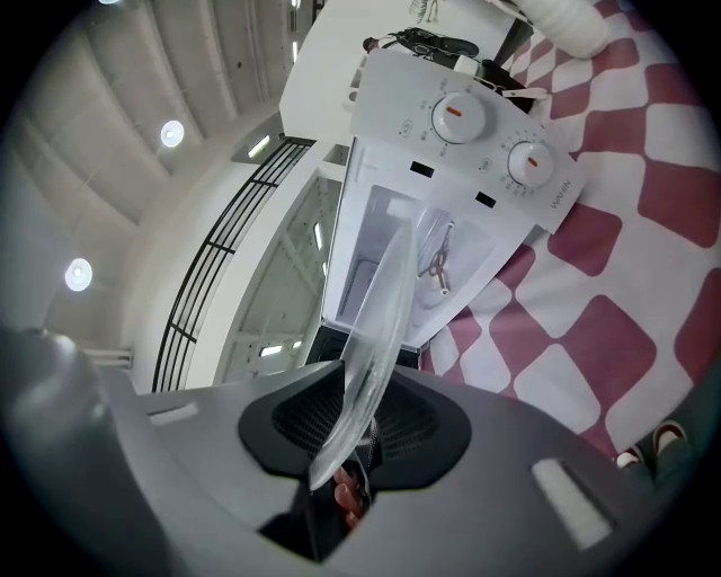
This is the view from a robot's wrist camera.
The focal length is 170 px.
Which sits in front relative to the camera, the spot at pixel (311, 372) or the spot at pixel (217, 316)? Answer: The spot at pixel (311, 372) is nearer.
Would you say the spot at pixel (223, 318) is behind the spot at pixel (426, 349), depth-wise, from the camera's view? Answer: yep
Is the spot at pixel (230, 237) nearer to the camera than the spot at pixel (474, 346), or the other way round? Answer: It looks like the spot at pixel (474, 346) is nearer.
Give the depth of the spot at pixel (274, 384) relative to the camera. Answer: 7.3 cm from the camera.
Not the pixel distance, the real one: how far is the spot at pixel (223, 318) from the spot at pixel (311, 372)? Answer: I get 252.4 cm.
Give me the direct distance from the spot at pixel (230, 237) to the spot at pixel (474, 346). Answer: I get 285.2 cm.
